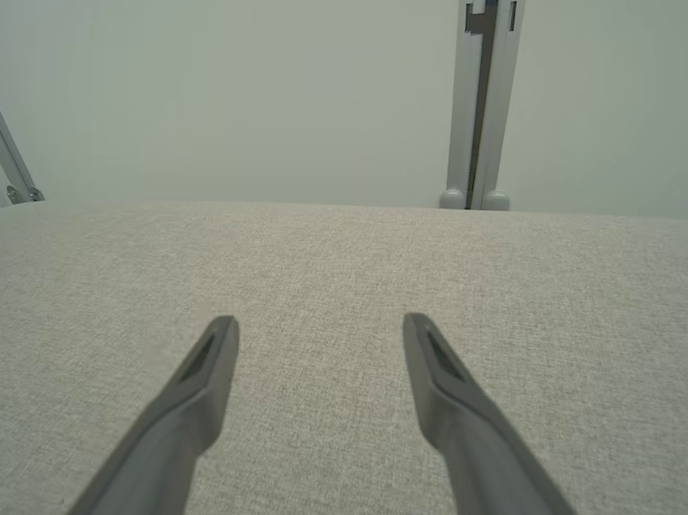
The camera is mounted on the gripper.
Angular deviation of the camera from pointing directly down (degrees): 59°
